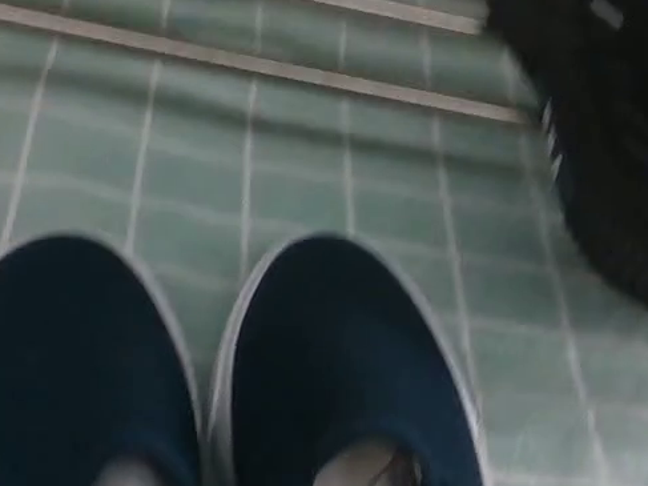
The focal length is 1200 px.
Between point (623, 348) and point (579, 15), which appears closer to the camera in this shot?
point (579, 15)

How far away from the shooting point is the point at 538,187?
1.929 ft

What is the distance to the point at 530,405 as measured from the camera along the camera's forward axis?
18.80 inches

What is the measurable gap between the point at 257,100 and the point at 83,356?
0.819ft

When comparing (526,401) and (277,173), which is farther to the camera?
(277,173)

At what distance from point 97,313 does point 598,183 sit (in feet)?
0.617

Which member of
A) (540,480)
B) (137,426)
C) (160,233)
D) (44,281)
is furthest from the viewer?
(160,233)

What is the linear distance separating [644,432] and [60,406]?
0.253 meters

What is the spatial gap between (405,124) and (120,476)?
31.6 cm

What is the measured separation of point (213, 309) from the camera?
0.474 meters

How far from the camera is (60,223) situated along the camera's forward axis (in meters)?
0.488

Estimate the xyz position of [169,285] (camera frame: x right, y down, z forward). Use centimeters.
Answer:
(-6.1, 1.7, 47.8)

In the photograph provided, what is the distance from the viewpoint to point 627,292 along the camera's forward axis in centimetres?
43.2

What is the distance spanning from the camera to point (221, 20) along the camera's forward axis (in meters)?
0.624

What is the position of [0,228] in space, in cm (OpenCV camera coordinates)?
(-12.8, -0.6, 47.9)

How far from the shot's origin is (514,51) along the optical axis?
52.2cm

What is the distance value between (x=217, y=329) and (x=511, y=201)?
0.178 meters

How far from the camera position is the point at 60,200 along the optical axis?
0.498 meters

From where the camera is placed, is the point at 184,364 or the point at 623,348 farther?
the point at 623,348

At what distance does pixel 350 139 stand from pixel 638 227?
18.7 centimetres

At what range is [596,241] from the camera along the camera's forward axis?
1.430ft

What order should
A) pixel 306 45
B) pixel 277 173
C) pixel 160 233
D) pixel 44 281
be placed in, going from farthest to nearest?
pixel 306 45, pixel 277 173, pixel 160 233, pixel 44 281

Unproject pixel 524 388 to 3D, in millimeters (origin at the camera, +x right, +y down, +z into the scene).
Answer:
(81, 59, 483)
